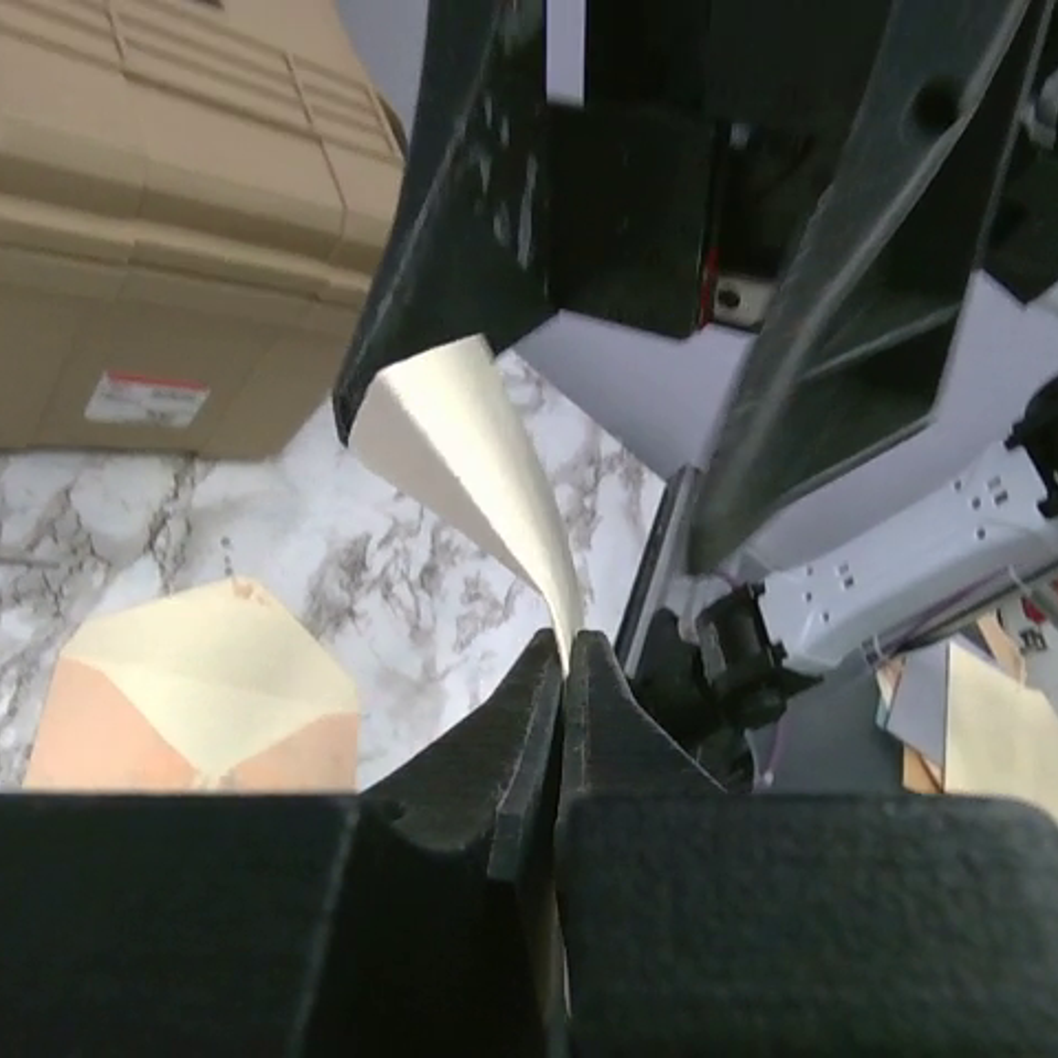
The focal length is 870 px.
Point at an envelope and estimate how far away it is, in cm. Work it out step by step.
Pixel: (199, 688)
Edges: (52, 687), (354, 683)
Size in the image = √((354 - 52)² + (687 - 683)²) = 302 px
Actual size ≈ 15.9 cm
Depth = focal length × actual size / size in the image = 870 × 15.9 / 302 = 45.8 cm
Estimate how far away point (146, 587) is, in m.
0.477
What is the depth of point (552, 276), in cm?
21.6
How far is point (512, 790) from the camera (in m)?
0.080
